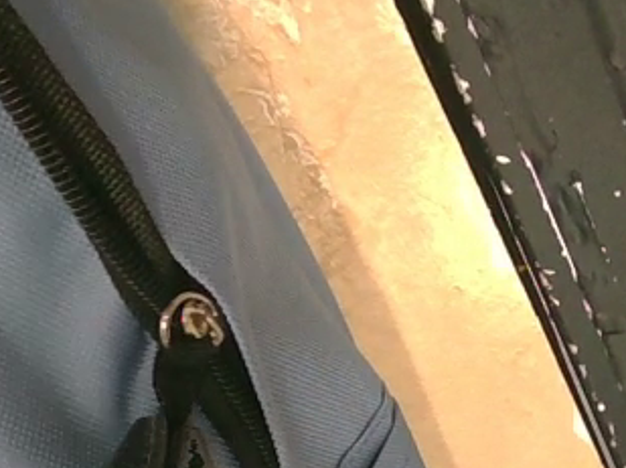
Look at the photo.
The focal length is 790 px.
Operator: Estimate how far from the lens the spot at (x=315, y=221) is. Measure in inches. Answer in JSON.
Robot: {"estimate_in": 10.0}
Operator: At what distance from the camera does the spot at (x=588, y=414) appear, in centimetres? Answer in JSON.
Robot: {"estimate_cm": 27.2}
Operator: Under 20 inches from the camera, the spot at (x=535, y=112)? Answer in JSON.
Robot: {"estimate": true}
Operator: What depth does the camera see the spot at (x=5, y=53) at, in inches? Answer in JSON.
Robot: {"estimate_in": 4.7}
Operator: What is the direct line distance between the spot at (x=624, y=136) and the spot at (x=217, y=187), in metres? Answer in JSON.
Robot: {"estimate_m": 0.147}
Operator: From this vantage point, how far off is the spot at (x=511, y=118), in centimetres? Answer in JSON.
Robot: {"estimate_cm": 24.8}
